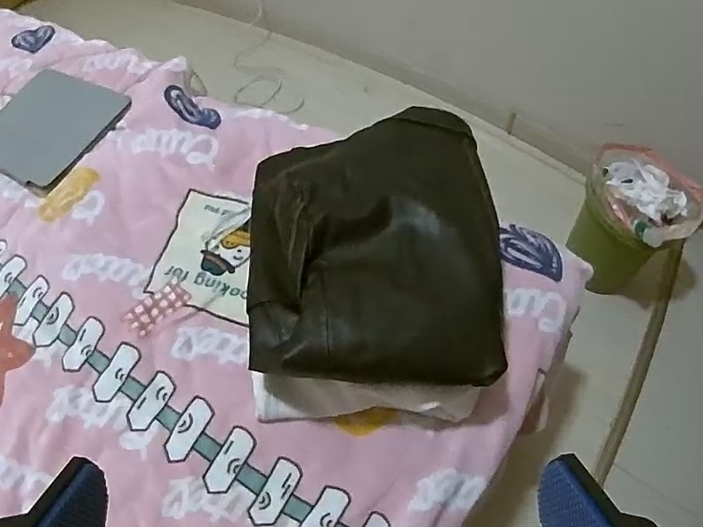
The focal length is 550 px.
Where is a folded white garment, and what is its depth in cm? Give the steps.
Location: (366, 402)
Opposite edges: (254, 396), (472, 412)
Size in the image = √((472 − 254)² + (412 − 396)²) = 219 px
Physical size ≈ 25.8 cm
Distance = focal length × physical size / size in the image = 550 × 25.8 / 219 = 64.8 cm
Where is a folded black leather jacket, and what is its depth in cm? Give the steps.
Location: (376, 249)
Opposite edges: (252, 246), (496, 246)
Size in the image = 496 − 252 = 244 px
Physical size ≈ 29.2 cm
Distance = focal length × physical size / size in the image = 550 × 29.2 / 244 = 65.8 cm
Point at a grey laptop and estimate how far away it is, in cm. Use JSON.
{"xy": [50, 126], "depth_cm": 89.0}
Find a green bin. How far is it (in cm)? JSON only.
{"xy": [624, 231], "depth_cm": 103.6}
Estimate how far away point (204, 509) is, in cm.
58.6
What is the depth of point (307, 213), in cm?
62.0
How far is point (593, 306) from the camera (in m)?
1.253
